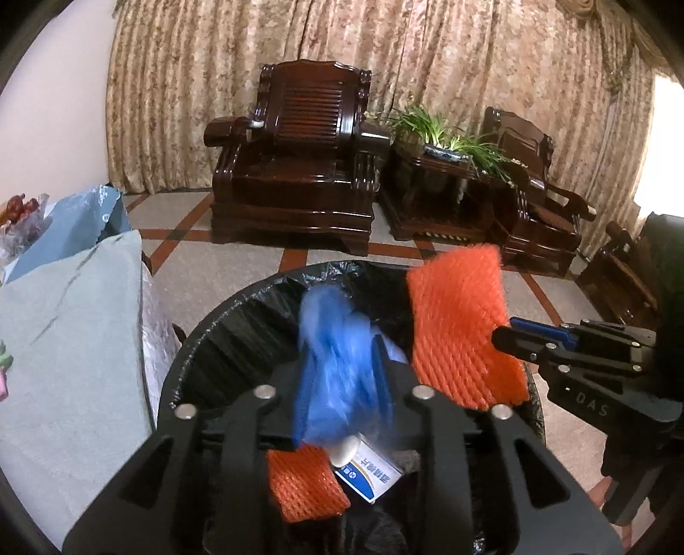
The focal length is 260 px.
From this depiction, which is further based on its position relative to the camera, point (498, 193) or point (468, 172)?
point (498, 193)

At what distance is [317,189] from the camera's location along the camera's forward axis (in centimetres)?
111.2

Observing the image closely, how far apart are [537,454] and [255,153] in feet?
5.168

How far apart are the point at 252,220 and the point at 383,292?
3.408ft

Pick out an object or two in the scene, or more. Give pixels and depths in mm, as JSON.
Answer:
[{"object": "black-lined bin", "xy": [222, 337], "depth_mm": 231}]

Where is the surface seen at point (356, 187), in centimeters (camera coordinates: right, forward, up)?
(5.3, 111.6, 41.1)

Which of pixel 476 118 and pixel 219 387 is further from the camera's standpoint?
pixel 476 118

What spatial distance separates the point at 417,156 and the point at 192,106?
1.688m

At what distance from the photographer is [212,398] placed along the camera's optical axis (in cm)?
20.0

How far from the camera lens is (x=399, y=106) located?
145.5 cm

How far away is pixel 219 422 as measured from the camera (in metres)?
0.066

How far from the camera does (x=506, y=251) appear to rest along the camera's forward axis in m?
1.383

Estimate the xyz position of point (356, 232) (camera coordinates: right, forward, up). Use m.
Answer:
(0.059, 1.240, 0.226)

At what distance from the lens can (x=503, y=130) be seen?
1.461 meters

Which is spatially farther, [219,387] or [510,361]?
[219,387]

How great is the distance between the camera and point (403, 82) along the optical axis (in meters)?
1.375

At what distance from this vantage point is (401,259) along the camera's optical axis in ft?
4.369

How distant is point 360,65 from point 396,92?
32.5 centimetres
